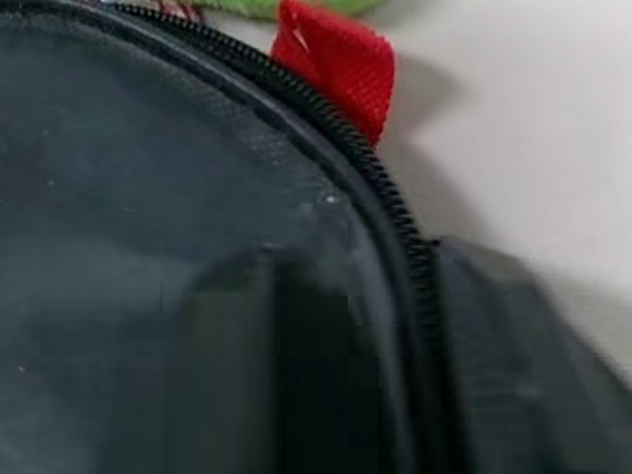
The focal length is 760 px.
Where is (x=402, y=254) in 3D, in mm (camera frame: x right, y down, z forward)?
(10, 2, 92)

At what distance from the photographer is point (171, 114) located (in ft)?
0.359

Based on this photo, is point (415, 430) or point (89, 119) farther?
point (89, 119)

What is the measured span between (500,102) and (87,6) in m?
0.071

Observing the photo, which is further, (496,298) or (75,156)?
(75,156)

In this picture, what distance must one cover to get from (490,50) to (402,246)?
59mm

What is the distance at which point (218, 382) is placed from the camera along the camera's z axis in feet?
0.218

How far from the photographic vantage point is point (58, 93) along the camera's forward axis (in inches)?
4.53

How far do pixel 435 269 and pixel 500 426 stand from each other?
24 mm

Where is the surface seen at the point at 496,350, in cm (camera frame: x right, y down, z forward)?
(1.7, 1.1, 7.3)

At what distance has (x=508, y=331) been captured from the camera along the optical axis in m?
0.074

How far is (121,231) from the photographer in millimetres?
103

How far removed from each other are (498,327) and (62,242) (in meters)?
0.061

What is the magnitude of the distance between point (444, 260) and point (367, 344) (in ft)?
0.043

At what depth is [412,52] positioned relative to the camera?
13.8cm

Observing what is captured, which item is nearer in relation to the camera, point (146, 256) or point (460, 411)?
point (460, 411)

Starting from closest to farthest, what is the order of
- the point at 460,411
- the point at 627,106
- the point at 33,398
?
1. the point at 460,411
2. the point at 33,398
3. the point at 627,106

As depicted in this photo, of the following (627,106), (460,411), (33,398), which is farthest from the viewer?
(627,106)

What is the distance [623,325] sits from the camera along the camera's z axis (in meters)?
0.110

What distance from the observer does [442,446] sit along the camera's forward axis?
7.9cm

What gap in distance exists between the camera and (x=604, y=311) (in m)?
0.111

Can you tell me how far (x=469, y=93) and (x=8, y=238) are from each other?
3.13 inches

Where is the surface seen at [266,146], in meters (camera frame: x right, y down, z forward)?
(-0.007, -0.013, 0.104)
